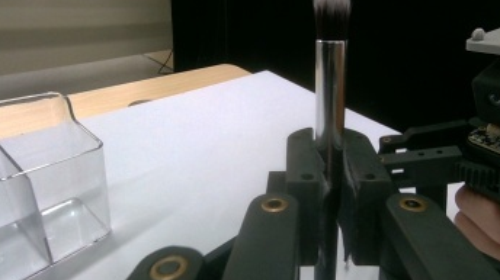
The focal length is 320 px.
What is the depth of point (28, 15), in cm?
117.0
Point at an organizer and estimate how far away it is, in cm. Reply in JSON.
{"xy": [47, 200], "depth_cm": 19.3}
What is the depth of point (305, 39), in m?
1.16
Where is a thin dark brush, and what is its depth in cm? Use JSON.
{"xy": [332, 0], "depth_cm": 7.9}
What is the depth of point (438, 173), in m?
0.17
